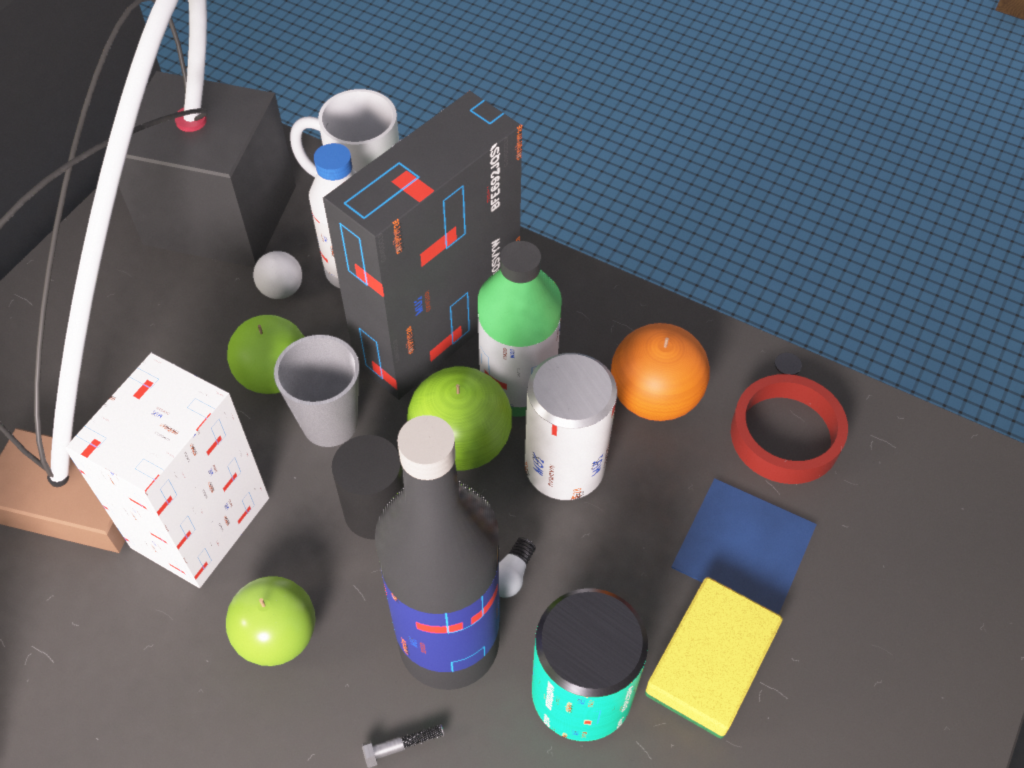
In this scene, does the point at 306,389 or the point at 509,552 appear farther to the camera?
the point at 306,389

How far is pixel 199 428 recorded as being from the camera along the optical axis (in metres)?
0.758

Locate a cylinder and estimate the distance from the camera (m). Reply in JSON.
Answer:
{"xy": [366, 480], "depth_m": 0.830}

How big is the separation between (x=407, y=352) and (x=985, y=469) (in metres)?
0.488

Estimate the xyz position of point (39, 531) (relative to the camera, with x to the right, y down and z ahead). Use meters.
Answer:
(-0.373, 0.116, 0.883)

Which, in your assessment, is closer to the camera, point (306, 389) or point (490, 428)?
point (490, 428)

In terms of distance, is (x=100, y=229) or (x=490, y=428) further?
(x=490, y=428)

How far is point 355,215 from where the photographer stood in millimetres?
790

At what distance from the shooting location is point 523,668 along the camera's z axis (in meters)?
0.832

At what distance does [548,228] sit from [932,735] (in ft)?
5.113

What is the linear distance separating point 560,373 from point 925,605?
33.6cm

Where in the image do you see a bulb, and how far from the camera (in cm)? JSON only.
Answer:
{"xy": [514, 567], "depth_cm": 85.0}

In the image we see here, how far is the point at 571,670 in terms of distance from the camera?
0.719 meters

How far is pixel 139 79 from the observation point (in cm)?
78.4

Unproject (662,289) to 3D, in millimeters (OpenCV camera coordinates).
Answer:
(138, -87, 1027)

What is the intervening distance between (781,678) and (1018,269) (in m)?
1.638

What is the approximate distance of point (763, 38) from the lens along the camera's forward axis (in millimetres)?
2555

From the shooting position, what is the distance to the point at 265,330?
922 mm

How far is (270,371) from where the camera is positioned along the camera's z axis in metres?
0.918
